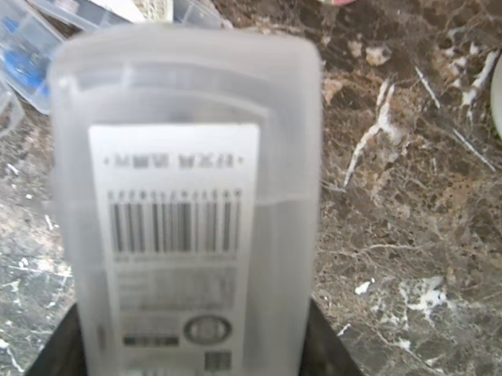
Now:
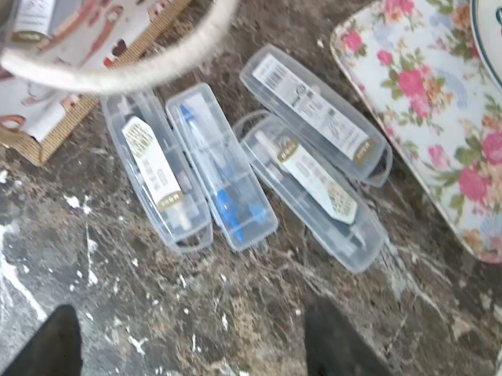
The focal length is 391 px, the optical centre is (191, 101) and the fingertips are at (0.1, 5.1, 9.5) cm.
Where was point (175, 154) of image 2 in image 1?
out of view
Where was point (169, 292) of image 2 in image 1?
[3, 186]
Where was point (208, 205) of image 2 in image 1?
[0, 75]
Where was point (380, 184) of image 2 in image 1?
out of view
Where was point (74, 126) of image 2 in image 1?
out of view
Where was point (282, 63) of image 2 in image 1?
out of view
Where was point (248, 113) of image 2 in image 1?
out of view
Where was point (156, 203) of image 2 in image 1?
out of view
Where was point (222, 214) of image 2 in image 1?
[18, 79]
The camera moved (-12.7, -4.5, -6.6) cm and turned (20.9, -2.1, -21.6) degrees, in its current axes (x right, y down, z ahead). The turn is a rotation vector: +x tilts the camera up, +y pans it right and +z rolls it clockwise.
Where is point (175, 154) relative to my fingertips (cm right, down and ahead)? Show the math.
Match in image 1: out of view, so can't triangulate
Depth by eye: about 31.8 cm
Right of the camera: about -1.3 cm
Down from the camera: about 4.0 cm
Offset = (right, down, depth) - fingertips = (-1.3, 4.0, 31.8) - (0.1, 5.1, 9.5) = (-1.4, -1.1, 22.3) cm
Would closing now pinch that exact spot? no
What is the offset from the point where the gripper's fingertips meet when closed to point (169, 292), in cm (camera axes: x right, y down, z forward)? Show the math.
Match in image 1: (3, 186)
Lens distortion: small
With the camera's turn undone = (3, 186) rotated by (-20.9, 2.1, 21.6) degrees = (-49, 261)
Disparity in x = -49 - 169 = -218 px
Pixels from centre = -49 - 191 = -240 px
Depth = (focal length * move right - pixels from centre * move ahead) / disparity = (391 * (-12.7) - (-240) * (-6.6)) / (-218) = (-4965.7 - 1584) / (-218) = -6549.7 / (-218) = 30.0 cm
Right of the camera: about -1.7 cm
Down from the camera: about 13.8 cm
Offset = (right, down, depth) - fingertips = (-1.7, 13.8, 30.0) - (0.1, 5.1, 9.5) = (-1.8, 8.7, 20.5) cm
Would closing now pinch that exact spot? no
